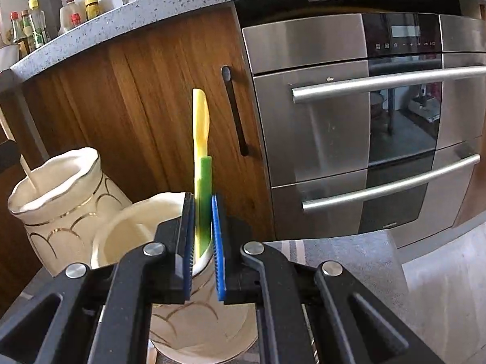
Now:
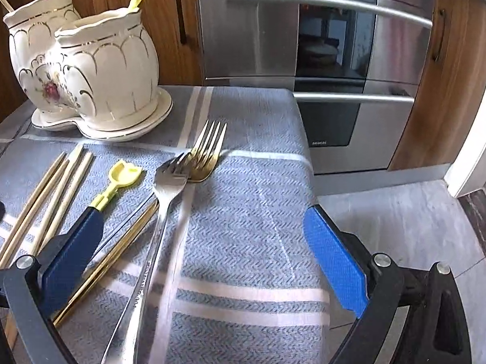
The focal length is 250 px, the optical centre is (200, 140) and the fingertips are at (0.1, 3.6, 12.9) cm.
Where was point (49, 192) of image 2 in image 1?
out of view
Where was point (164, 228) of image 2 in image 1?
out of view
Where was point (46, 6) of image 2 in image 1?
[68, 202]
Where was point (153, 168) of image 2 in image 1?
out of view
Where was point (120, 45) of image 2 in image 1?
[204, 301]
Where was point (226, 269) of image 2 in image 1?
out of view
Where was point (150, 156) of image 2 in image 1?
out of view
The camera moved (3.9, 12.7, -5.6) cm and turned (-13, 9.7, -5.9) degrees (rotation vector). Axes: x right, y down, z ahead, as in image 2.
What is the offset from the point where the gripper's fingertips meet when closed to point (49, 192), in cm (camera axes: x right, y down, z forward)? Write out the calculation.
Same point in image 1: out of view, so can't triangulate
Depth ~ 18.9 cm
Right of the camera ~ -13.5 cm
Down from the camera ~ 4.6 cm
Offset = (right, down, depth) - fingertips = (-13.5, 4.6, 18.9) - (0.1, 3.6, 12.9) = (-13.6, 1.0, 6.0) cm
Between the fingers? no
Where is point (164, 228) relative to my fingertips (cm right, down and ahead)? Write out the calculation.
Same point in image 1: out of view, so can't triangulate
Depth ~ 15.7 cm
Right of the camera ~ -2.4 cm
Down from the camera ~ 5.8 cm
Offset = (right, down, depth) - fingertips = (-2.4, 5.8, 15.7) - (0.1, 3.6, 12.9) = (-2.5, 2.2, 2.8) cm
Between the fingers? no
